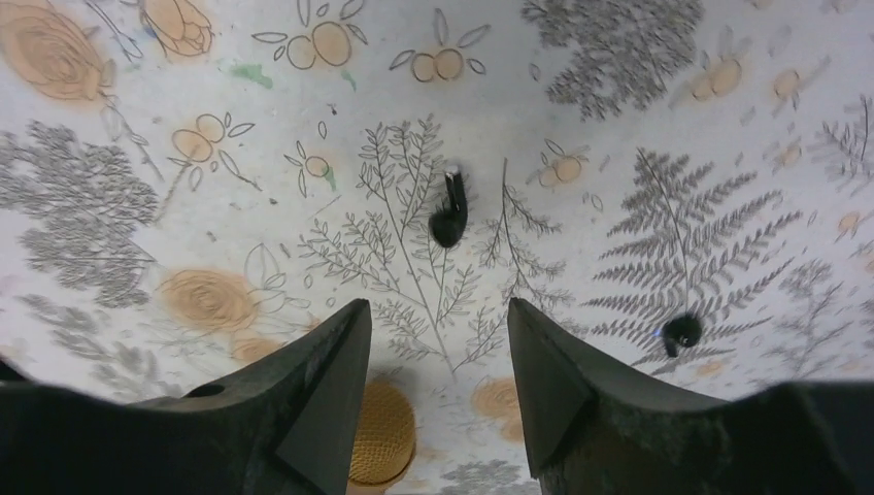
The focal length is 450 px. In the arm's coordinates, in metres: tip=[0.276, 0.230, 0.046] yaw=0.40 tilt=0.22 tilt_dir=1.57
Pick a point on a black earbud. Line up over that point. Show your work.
Black earbud: at (447, 222)
Spot straight below the gripper: (431, 239)
Gap right in the picture ≈ 0.007 m
Gap up in the picture ≈ 0.008 m
Picture right, in the arm's axes = (cos(yaw), sin(yaw)) = (cos(0.40), sin(0.40)) = (0.921, 0.389)
Picture up, in the arm's axes = (-sin(yaw), cos(yaw)) = (-0.389, 0.921)
Move = gap right × picture right + gap up × picture up = 0.007 × (0.921, 0.389) + 0.008 × (-0.389, 0.921) = (0.003, 0.010) m
Target = tip + move = (0.276, 0.230) + (0.003, 0.010) = (0.279, 0.240) m
Length of the move = √(0.003² + 0.010²) = 0.010 m
Already lined up (within 0.02 m)? 0.010 < 0.02, so yes
